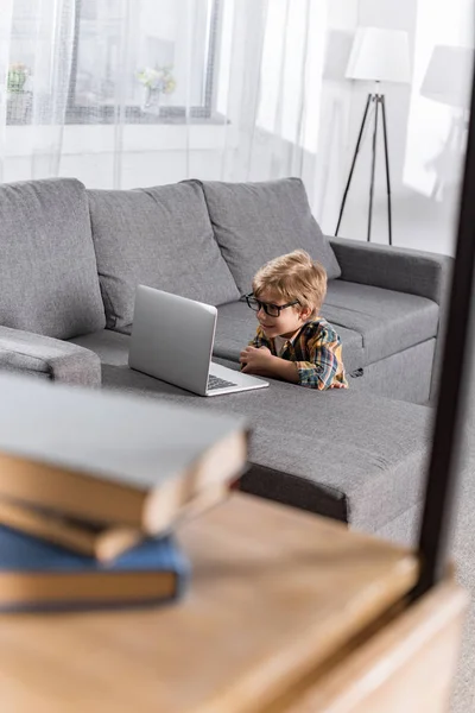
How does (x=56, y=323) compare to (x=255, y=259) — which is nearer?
(x=56, y=323)

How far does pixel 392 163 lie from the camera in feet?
19.5

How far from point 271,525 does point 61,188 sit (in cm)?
244

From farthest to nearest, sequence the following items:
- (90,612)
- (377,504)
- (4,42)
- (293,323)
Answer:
(4,42) > (293,323) > (377,504) > (90,612)

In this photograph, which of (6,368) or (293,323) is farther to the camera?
(293,323)

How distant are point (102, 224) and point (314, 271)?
2.60 feet

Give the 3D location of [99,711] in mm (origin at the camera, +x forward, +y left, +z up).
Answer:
(530, 71, -181)

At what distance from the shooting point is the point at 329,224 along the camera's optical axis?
235 inches

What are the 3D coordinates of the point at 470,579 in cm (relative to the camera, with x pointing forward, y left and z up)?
(256, -58, -55)

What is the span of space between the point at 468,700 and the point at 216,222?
2.11m

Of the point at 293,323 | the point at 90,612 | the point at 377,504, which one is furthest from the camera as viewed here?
the point at 293,323

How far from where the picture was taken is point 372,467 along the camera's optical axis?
2.20 meters

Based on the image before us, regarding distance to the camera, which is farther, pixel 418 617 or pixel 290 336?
pixel 290 336

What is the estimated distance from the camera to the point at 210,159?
4773 mm

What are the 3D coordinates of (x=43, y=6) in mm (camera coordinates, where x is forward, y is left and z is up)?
(3695, 692, 1246)

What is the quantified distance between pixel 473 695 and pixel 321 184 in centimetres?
409

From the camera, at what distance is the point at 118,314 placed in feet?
10.4

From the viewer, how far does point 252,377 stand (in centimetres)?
272

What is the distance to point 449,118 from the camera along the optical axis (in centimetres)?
572

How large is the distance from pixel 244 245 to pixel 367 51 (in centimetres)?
194

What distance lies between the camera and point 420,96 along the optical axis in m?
5.81

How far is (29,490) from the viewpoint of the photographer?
639 millimetres

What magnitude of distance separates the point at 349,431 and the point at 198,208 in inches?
58.0
